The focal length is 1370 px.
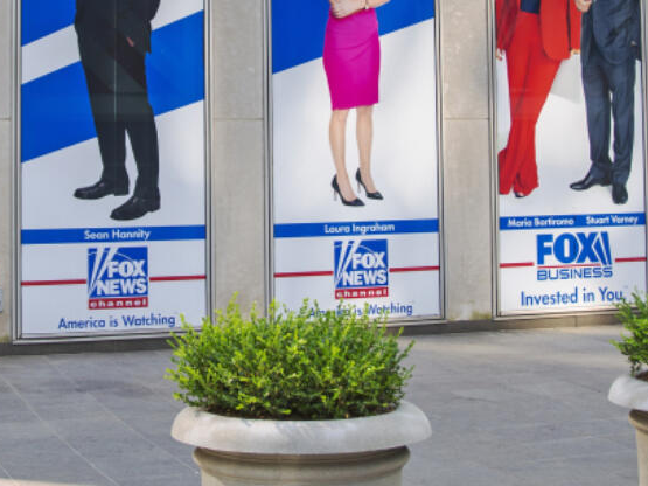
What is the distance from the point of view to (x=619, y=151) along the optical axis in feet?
58.8

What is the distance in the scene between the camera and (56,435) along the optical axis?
11.0 meters

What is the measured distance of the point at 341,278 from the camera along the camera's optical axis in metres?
17.0

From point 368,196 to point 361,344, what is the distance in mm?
10815

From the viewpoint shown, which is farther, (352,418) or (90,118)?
(90,118)

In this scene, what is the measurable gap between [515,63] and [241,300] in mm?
4699

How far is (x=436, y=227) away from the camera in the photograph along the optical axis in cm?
1730

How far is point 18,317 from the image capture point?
52.5 feet

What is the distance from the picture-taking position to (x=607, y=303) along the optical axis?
18024 millimetres

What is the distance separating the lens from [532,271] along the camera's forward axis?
58.0 ft

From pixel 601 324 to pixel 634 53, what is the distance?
3632mm

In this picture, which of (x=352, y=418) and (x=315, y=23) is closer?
(x=352, y=418)

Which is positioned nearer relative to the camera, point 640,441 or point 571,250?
point 640,441

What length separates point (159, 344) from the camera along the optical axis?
16.5m

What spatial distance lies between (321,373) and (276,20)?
37.3ft

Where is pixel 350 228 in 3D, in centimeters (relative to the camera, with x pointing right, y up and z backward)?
(34, 18, -1698)

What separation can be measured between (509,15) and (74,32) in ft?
17.9

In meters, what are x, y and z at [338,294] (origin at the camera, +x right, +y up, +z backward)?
(0.18, -0.64, -16.99)

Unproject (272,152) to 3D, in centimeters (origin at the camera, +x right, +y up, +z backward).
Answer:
(-61, 109, -1677)

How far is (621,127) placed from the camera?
17.9 metres

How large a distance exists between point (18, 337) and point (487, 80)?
654 cm
